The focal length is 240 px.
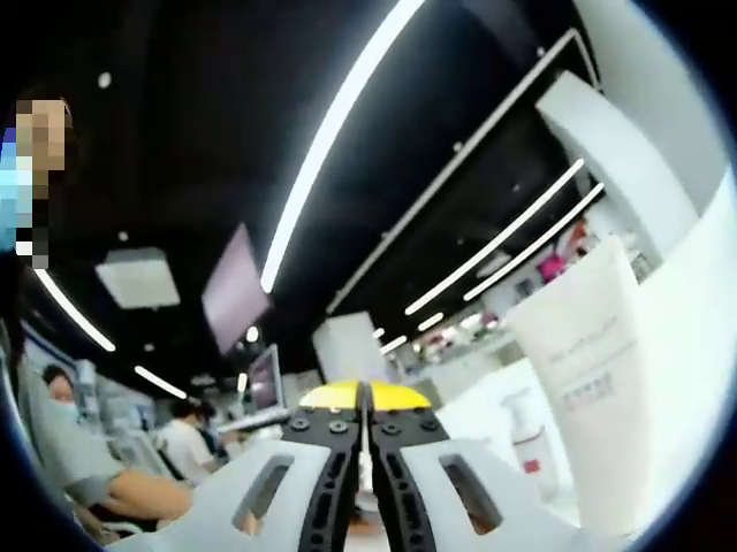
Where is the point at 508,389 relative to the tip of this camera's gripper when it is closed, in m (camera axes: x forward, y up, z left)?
(0.432, -0.273, -0.396)

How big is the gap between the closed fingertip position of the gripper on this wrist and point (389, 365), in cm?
443.3

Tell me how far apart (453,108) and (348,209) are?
1.734m

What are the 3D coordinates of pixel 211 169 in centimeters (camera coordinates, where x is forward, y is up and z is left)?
(175.0, 95.8, 140.5)

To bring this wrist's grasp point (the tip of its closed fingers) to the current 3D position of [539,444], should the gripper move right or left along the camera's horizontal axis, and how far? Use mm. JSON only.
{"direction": "right", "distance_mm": 129}

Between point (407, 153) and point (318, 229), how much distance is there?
1.429m

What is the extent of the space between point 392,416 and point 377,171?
2.772 meters

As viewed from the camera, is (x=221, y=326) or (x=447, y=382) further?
(x=447, y=382)

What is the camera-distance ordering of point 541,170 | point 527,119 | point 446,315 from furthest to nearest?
point 446,315, point 541,170, point 527,119

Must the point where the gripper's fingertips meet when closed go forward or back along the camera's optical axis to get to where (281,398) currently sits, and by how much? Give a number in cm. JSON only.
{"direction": "forward", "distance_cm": 58.5}

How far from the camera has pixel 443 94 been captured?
187.3cm

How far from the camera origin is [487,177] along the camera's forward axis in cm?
284.1

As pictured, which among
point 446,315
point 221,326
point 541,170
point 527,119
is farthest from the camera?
point 446,315

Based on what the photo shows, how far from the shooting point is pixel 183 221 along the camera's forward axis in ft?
6.562

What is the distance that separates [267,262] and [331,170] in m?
1.259

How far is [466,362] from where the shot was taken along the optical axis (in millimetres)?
2474

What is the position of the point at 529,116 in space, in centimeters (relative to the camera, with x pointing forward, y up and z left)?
(200.3, 192.2, -197.5)

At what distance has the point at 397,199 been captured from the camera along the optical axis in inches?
119.32

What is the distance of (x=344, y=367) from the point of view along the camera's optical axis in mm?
4052

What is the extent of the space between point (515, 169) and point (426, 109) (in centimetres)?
170.7

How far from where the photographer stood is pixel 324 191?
8.404 ft

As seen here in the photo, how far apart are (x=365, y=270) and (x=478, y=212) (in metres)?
2.033

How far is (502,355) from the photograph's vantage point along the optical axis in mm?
2210

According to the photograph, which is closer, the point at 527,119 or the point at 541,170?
the point at 527,119

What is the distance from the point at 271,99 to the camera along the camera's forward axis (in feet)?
4.877

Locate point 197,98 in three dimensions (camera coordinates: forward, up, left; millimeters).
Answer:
(1166, 1366, 1301)
